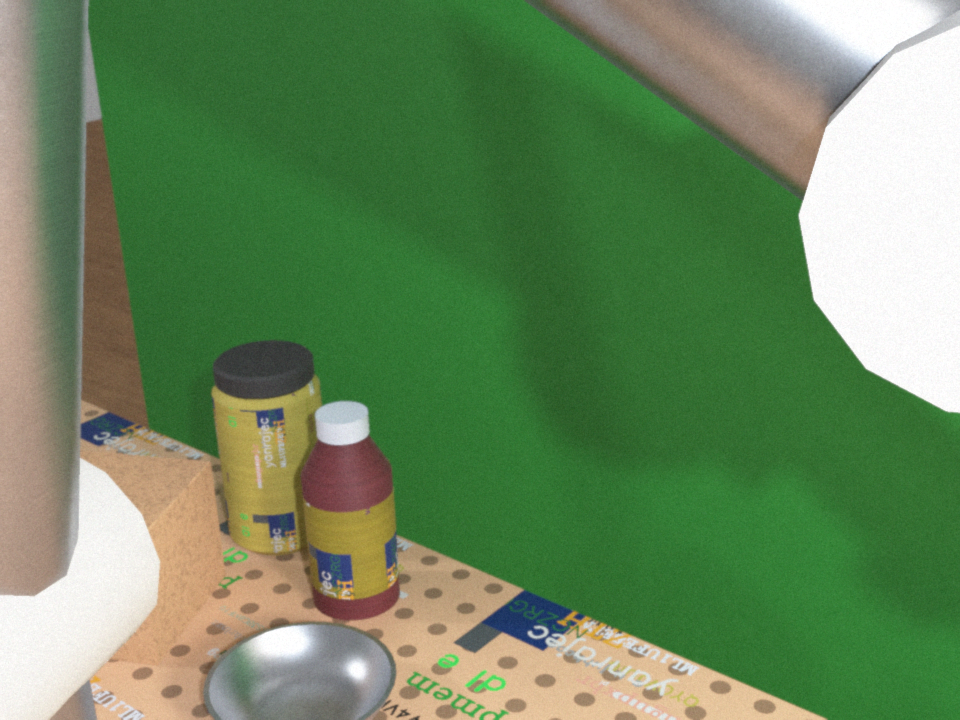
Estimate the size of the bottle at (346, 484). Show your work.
Real span ≈ 13.0 cm
Opposite edges: (340, 402), (358, 619)
Span in pixels = √((358 − 340)² + (619 − 402)²) = 218 px
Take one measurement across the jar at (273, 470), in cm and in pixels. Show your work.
Real span ≈ 13.7 cm
Opposite edges: (261, 341), (282, 554)
Span in pixels = √((282 − 261)² + (554 − 341)²) = 214 px
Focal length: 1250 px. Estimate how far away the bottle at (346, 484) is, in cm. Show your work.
Depth = focal length × real span / span in pixels = 1250 × 13.0 / 218 = 74.5 cm
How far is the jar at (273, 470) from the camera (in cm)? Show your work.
Depth = focal length × real span / span in pixels = 1250 × 13.7 / 214 = 80.0 cm
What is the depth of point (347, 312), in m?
1.01
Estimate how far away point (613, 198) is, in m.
0.80
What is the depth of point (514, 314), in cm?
89.3
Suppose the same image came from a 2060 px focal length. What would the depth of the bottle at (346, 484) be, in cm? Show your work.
Depth = focal length × real span / span in pixels = 2060 × 13.0 / 218 = 122.8 cm
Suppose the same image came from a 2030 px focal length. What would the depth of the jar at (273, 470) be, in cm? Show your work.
Depth = focal length × real span / span in pixels = 2030 × 13.7 / 214 = 130.0 cm
